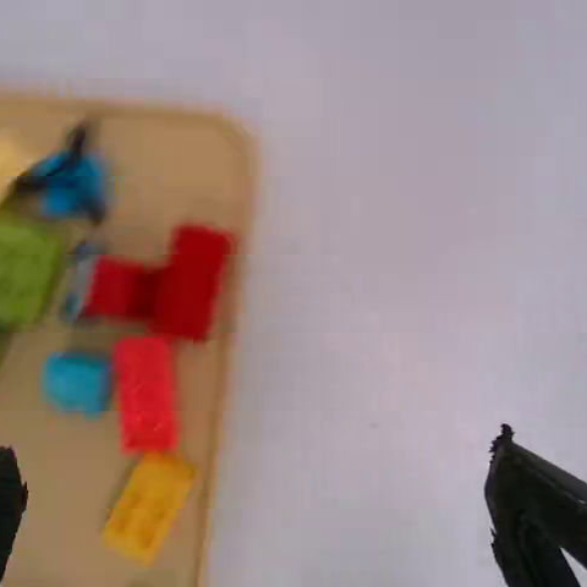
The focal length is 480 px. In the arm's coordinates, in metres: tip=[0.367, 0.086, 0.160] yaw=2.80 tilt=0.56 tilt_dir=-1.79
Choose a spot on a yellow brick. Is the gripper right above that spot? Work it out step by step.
Yellow brick: pixel (147, 508)
Going straight down, the gripper lands at: (278, 387)
Gap right in the picture ≈ -0.073 m
Gap up in the picture ≈ -0.064 m
Picture right, in the arm's axes = (cos(yaw), sin(yaw)) = (cos(2.80), sin(2.80)) = (-0.942, 0.335)
Picture up, in the arm's axes = (-sin(yaw), cos(yaw)) = (-0.335, -0.942)
Move = gap right × picture right + gap up × picture up = -0.073 × (-0.942, 0.335) + (-0.064) × (-0.335, -0.942) = (0.090, 0.036) m
New position = tip + move = (0.367, 0.086) + (0.090, 0.036) = (0.457, 0.122) m
Distance to move = √(0.090² + 0.036²) = 0.097 m
Lined up (within 0.02 m)? 0.097 ≥ 0.02, so no
